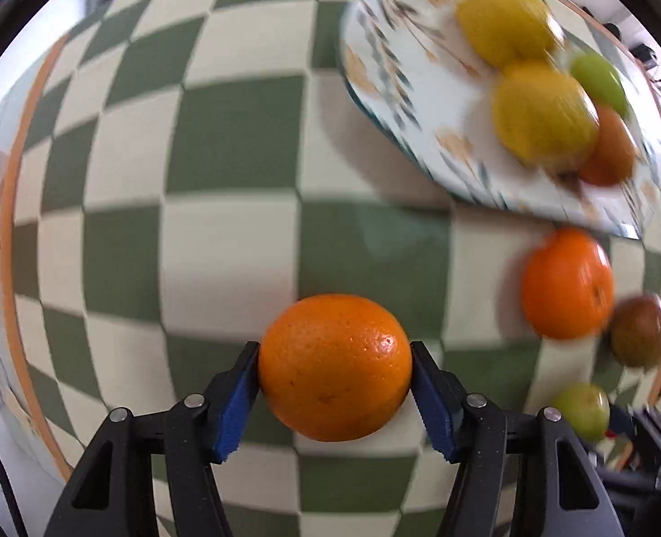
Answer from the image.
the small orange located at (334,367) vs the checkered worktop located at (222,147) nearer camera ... small orange
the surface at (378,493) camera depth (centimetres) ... 14.7
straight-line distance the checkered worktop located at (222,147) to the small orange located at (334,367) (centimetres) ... 12.3
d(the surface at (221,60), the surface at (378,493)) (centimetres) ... 30.8
